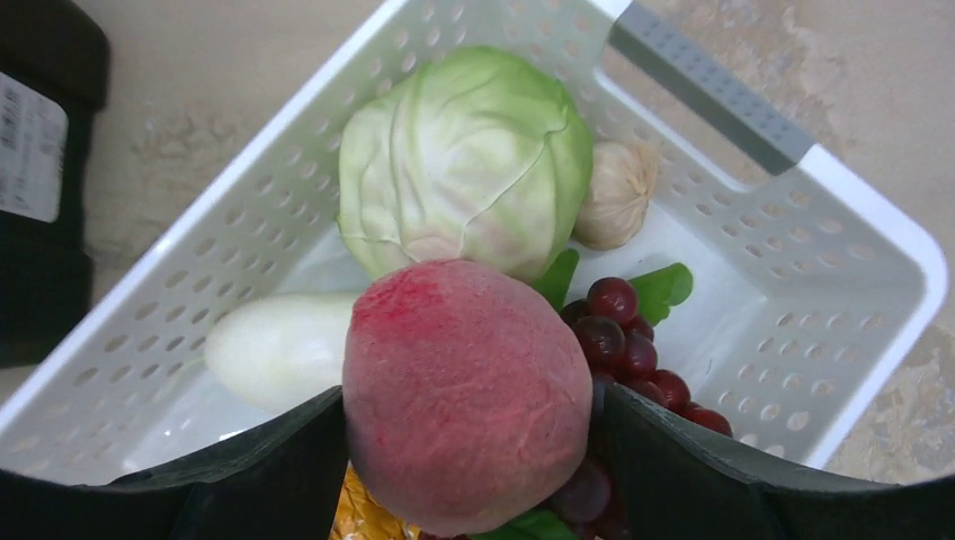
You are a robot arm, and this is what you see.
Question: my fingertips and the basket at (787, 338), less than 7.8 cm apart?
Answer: no

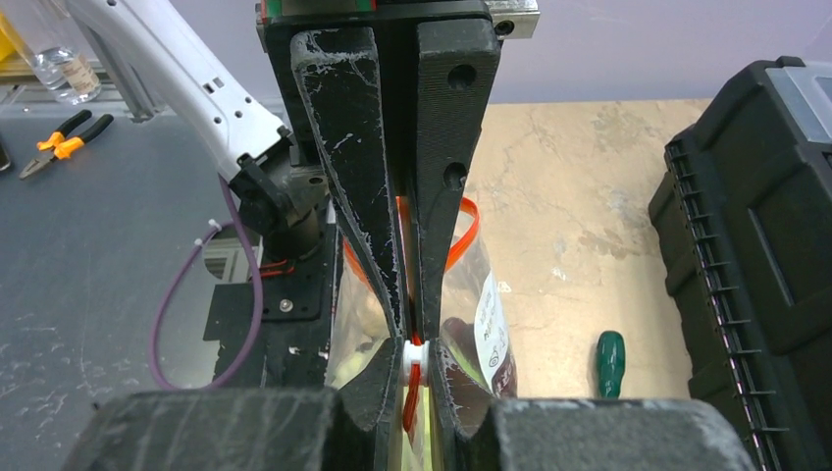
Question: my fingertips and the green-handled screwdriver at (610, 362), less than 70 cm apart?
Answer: yes

